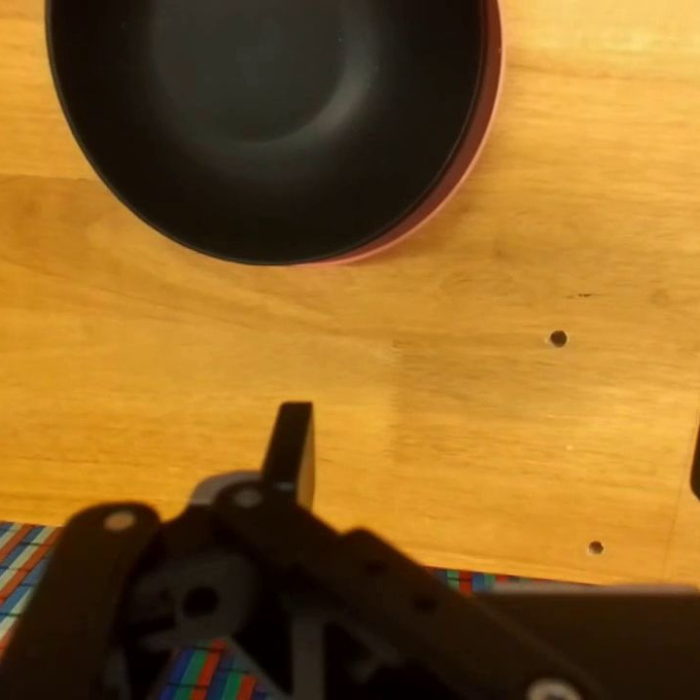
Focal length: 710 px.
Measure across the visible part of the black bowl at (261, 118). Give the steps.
Real size ≈ 17.4 cm
Opposite edges: (72, 133), (486, 133)
Size in pixels = 486 − 72 = 414 px
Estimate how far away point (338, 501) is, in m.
0.43
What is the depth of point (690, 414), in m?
0.39
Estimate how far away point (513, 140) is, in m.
0.36
